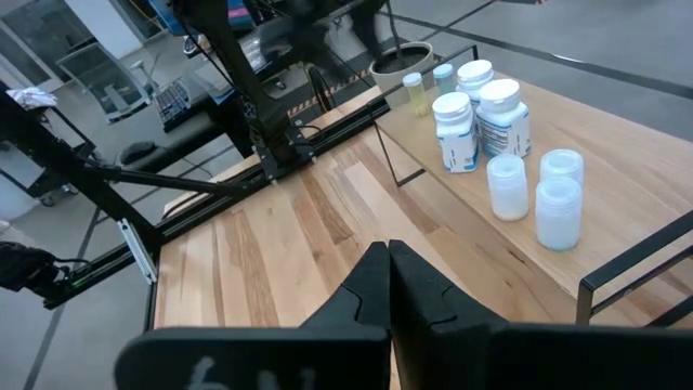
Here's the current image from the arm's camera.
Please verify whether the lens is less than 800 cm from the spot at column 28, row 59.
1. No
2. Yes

2

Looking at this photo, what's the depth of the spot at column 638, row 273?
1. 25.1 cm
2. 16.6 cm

1

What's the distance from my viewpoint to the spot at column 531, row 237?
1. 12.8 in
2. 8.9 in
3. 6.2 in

1

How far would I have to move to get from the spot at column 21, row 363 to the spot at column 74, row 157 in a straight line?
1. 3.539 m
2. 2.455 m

2

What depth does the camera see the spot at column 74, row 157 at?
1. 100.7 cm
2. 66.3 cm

2

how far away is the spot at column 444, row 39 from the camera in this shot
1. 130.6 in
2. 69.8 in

1

